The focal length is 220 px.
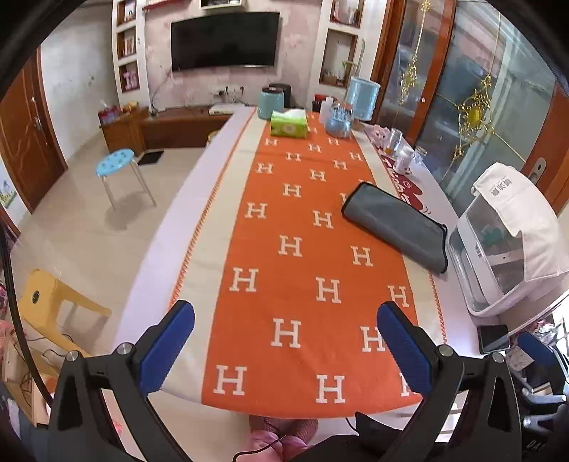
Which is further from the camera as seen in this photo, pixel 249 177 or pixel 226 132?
pixel 226 132

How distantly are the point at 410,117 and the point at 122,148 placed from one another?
9.035 ft

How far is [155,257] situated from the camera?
0.382 meters

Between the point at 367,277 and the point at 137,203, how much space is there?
1.784 metres

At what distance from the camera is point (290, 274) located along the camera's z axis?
15.46 inches

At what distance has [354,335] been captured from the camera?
0.328 meters

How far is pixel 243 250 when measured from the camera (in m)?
0.415

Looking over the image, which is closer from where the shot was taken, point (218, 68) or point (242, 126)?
point (242, 126)

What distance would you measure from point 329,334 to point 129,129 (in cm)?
256.1

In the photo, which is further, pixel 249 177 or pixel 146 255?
pixel 249 177

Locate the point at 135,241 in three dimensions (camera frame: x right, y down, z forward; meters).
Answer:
(-1.029, 0.005, 1.272)

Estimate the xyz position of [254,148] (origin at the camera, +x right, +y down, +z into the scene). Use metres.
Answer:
(-0.095, -0.302, 0.666)

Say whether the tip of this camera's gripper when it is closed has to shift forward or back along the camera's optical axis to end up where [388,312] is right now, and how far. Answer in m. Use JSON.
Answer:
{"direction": "back", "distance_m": 0.033}

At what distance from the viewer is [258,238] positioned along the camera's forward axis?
1.432ft

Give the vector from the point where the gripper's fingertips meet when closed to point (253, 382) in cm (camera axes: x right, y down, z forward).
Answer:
(-4.3, 17.2, 13.9)

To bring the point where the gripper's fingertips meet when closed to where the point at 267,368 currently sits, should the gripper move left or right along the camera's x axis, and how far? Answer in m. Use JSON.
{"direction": "left", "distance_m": 0.023}

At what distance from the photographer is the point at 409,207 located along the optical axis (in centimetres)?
54.6

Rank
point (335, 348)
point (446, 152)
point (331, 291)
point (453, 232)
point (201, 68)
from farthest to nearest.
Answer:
point (201, 68)
point (446, 152)
point (453, 232)
point (331, 291)
point (335, 348)

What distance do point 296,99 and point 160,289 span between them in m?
2.293

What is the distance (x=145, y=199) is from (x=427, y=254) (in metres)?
1.869

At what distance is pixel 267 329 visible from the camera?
32.5 cm

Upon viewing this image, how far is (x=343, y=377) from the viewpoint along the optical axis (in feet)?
0.927

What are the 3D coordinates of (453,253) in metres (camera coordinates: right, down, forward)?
(0.457, 0.033, 0.457)

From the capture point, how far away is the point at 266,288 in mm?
371

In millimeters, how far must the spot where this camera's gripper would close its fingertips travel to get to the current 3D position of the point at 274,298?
238

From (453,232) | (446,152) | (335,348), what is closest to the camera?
(335,348)

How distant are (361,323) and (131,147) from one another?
8.737ft
